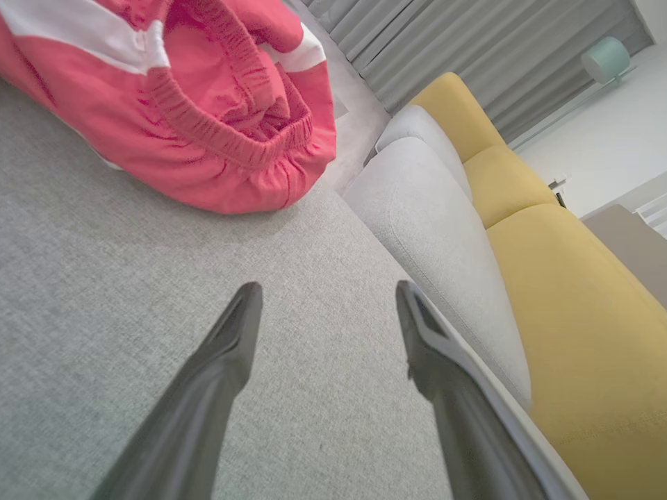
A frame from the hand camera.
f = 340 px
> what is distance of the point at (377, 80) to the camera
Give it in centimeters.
335.5 cm.
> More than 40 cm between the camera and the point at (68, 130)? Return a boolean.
False
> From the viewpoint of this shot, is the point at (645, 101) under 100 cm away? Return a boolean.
False
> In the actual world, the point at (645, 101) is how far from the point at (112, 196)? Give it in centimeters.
306.1 cm.
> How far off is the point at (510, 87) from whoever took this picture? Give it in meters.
3.155 m.
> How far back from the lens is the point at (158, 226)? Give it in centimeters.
18.2 cm.
